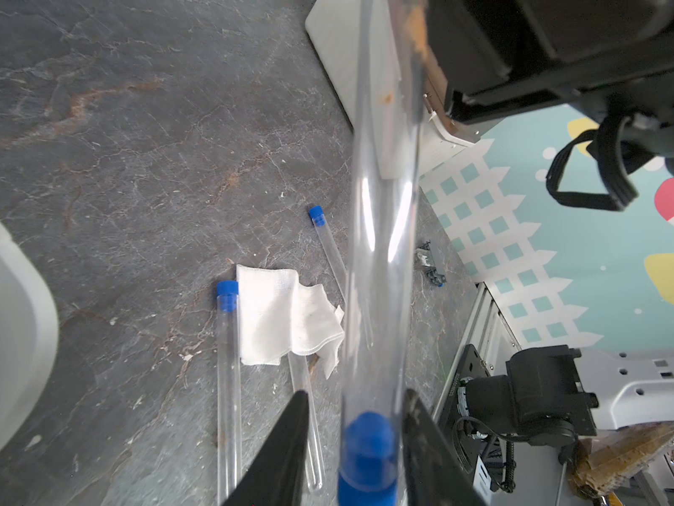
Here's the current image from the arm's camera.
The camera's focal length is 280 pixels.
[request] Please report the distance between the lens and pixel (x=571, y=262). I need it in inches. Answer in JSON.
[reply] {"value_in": 20.4}
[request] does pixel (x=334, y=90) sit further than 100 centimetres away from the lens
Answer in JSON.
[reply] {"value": false}
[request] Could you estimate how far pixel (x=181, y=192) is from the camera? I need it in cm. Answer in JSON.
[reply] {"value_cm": 23.8}
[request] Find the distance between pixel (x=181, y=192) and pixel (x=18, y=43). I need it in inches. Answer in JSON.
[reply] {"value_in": 5.1}
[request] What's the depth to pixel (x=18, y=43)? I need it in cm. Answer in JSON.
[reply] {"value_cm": 20.1}
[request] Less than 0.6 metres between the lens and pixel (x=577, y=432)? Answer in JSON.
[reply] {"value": true}
